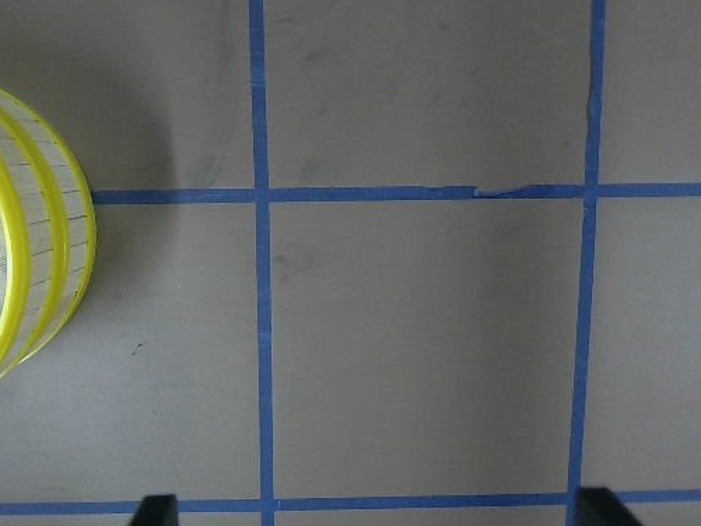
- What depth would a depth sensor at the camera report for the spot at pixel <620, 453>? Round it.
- approximately 50 cm
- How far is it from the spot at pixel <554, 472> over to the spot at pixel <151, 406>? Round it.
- approximately 31 cm
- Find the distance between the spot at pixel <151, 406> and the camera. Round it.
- approximately 48 cm
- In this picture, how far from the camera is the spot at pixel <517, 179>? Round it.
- approximately 47 cm
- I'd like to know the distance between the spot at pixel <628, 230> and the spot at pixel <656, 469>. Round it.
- approximately 19 cm
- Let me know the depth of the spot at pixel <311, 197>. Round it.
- approximately 46 cm
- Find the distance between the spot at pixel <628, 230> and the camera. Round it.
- approximately 48 cm
